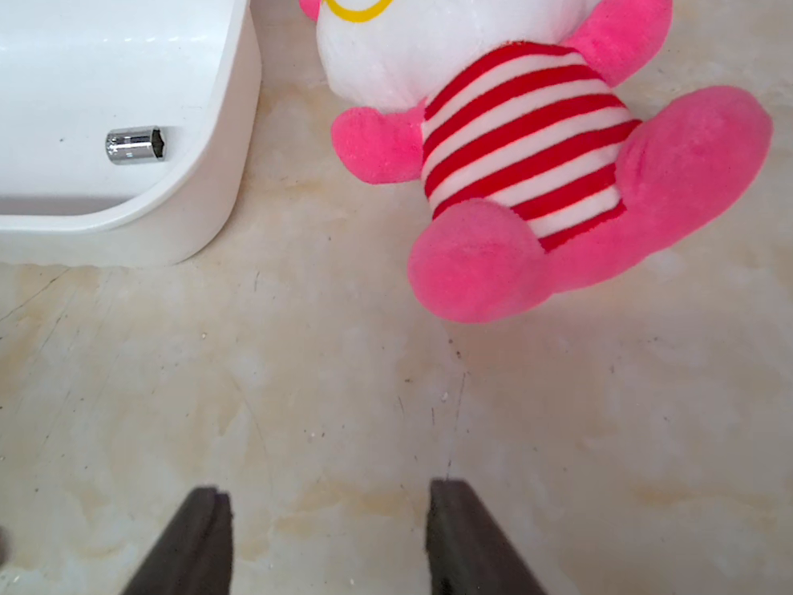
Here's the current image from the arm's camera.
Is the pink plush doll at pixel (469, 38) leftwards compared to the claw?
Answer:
Nope
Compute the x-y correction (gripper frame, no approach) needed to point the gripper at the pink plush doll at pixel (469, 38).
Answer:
Move 5.3 centimeters right and 5.6 centimeters up.
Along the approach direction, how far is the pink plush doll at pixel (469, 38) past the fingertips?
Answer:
13.9 centimeters along the approach axis.
